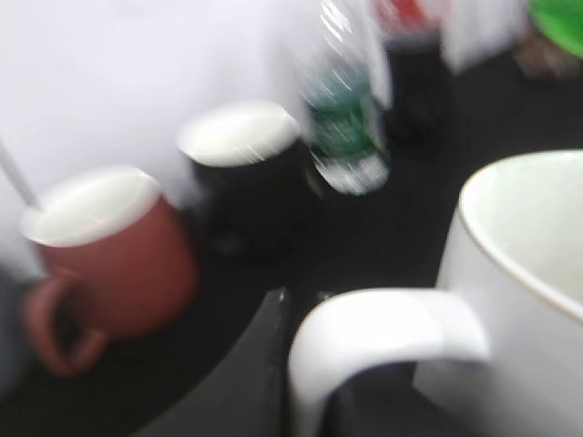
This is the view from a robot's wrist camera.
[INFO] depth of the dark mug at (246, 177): 25 cm
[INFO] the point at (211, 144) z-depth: 29 cm
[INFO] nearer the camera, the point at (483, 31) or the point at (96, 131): The point at (96, 131)
